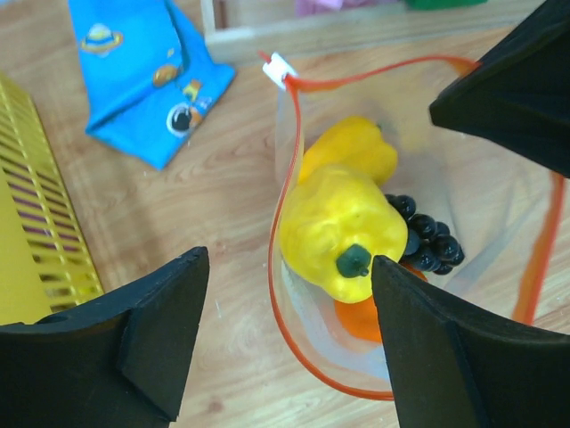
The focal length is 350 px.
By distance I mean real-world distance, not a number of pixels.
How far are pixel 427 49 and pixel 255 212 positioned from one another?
0.952ft

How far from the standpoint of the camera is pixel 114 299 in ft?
0.295

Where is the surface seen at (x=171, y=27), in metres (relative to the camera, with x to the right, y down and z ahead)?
(-0.146, -0.233, 0.422)

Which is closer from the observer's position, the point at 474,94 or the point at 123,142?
the point at 474,94

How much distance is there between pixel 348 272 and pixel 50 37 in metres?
0.514

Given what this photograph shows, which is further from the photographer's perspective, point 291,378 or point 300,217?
point 291,378

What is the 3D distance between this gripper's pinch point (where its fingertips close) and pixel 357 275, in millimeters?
67

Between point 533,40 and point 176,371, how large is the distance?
0.508ft

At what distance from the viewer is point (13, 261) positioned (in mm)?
275

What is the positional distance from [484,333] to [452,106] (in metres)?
0.116

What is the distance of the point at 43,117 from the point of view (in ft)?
1.443

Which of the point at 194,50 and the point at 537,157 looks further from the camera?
the point at 194,50

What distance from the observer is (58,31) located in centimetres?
45.7

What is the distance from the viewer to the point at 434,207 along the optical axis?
39.4cm

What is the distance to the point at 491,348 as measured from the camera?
6.1 cm

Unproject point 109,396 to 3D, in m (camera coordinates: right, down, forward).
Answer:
(-0.038, 0.037, 0.072)

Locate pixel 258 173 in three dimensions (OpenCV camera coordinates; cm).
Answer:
(-3.8, -5.2, 41.2)

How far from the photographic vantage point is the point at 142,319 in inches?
3.39

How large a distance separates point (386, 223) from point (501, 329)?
12.6 centimetres

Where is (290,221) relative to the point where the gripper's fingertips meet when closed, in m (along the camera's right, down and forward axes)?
(0.001, -0.016, 0.053)

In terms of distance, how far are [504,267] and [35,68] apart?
0.627 meters

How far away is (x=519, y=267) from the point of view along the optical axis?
0.378 meters

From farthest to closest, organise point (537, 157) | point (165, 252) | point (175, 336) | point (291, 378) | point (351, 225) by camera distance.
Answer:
point (165, 252)
point (291, 378)
point (351, 225)
point (537, 157)
point (175, 336)

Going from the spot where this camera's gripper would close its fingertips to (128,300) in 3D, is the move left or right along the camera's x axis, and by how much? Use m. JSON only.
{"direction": "left", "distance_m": 0.041}

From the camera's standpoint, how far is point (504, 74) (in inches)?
4.95

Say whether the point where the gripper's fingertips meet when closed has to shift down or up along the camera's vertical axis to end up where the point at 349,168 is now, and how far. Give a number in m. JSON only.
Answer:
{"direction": "up", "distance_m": 0.048}

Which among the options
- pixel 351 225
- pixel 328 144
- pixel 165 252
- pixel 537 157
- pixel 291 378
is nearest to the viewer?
pixel 537 157
